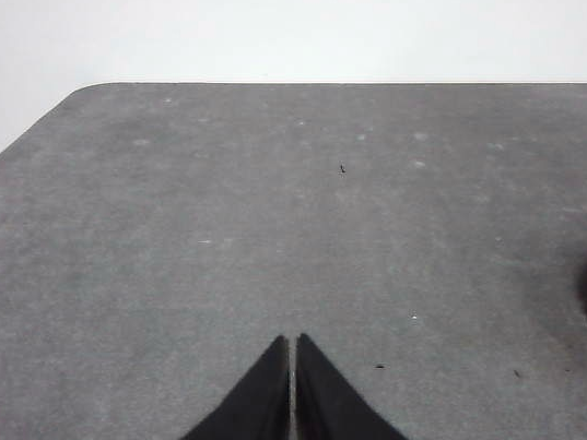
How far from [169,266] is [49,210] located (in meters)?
0.137

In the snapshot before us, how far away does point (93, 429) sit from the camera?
0.233 metres

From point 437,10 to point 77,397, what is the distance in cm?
62.4

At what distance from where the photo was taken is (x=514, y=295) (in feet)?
1.046

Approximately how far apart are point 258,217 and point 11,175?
0.794 ft

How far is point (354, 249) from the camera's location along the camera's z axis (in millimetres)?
361

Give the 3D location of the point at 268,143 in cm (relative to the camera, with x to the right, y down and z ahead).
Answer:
(-2.7, -8.1, 52.9)

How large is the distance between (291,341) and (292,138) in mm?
304

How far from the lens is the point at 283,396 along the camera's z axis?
101 millimetres

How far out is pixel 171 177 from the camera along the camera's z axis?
45.8 cm

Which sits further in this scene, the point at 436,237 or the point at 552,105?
the point at 552,105

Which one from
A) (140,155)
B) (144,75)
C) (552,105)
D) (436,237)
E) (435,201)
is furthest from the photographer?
(144,75)

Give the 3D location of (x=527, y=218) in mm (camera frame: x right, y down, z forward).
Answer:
(187, -1, 400)

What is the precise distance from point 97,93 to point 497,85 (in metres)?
0.548

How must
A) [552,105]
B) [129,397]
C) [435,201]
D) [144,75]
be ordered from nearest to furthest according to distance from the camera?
[129,397], [435,201], [552,105], [144,75]

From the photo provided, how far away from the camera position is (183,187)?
1.448 feet

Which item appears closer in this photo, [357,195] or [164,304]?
[164,304]

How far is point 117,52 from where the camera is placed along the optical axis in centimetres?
67.9

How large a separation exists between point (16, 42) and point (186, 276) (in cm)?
52.6

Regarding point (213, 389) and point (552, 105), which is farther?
point (552, 105)

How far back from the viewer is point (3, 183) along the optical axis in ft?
1.458

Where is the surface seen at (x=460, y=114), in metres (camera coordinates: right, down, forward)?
(0.202, -0.128, 0.605)

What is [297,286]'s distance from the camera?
1.065 feet
